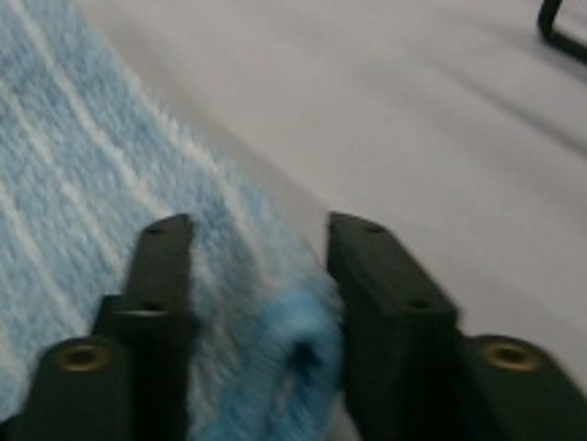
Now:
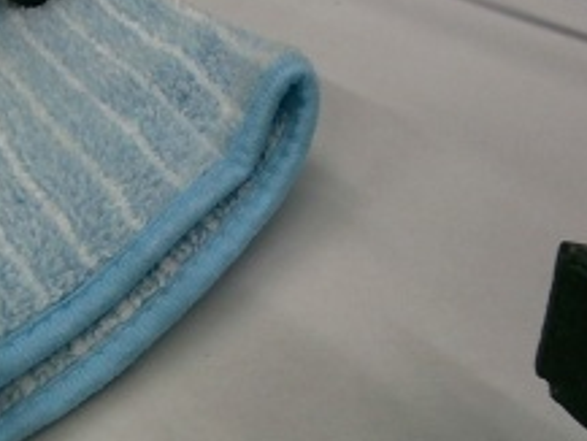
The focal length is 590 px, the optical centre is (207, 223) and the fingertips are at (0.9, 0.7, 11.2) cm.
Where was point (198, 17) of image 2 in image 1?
[202, 159]
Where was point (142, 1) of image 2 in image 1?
[127, 115]
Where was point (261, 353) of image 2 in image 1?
out of view
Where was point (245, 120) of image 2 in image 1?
[242, 377]
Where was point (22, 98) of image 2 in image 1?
out of view
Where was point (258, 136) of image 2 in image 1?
[261, 407]
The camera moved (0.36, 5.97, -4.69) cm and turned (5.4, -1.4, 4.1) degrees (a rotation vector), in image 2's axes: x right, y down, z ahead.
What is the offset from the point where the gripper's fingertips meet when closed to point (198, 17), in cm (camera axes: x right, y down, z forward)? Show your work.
Same point in image 1: (202, 159)
Lens distortion: small
Without the rotation = (202, 159) rotated by (-5.4, 1.4, -4.1) degrees = (214, 215)
Parallax in y = 215 - 17 = 198 px
Pixels from centre = 215 - 223 = -8 px
Depth = (focal length × move down - pixels from centre × move ahead) / parallax = (590 × 5.97 - (-8) × (-4.69)) / 198 = (3522.3 - 37.52) / 198 = 3484.78 / 198 = 17.6 cm
Right of the camera = (x - centre x) × depth / focal length = (198 - 207) × 17.6 / 590 = -0.3 cm
Down from the camera = (y - centre y) × depth / focal length = (17 - 223) × 17.6 / 590 = -6.1 cm
Offset = (right, down, depth) - fingertips = (-0.3, -6.1, 17.6) - (0.9, 0.7, 11.2) = (-1.2, -6.8, 6.4) cm
Between the fingers? no
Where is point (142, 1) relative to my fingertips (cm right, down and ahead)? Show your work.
Same point in image 1: (127, 115)
Lens distortion: small
Without the rotation = (127, 115) rotated by (-5.4, 1.4, -4.1) degrees = (137, 177)
Parallax in y = 177 - 1 = 176 px
Pixels from centre = 177 - 223 = -46 px
Depth = (focal length × move down - pixels from centre × move ahead) / parallax = (590 × 5.97 - (-46) × (-4.69)) / 176 = (3522.3 - 215.74) / 176 = 3306.56 / 176 = 18.8 cm
Right of the camera = (x - centre x) × depth / focal length = (142 - 207) × 18.8 / 590 = -2.1 cm
Down from the camera = (y - centre y) × depth / focal length = (1 - 223) × 18.8 / 590 = -7.1 cm
Offset = (right, down, depth) - fingertips = (-2.1, -7.1, 18.8) - (0.9, 0.7, 11.2) = (-3.0, -7.8, 7.6) cm
Between the fingers? no
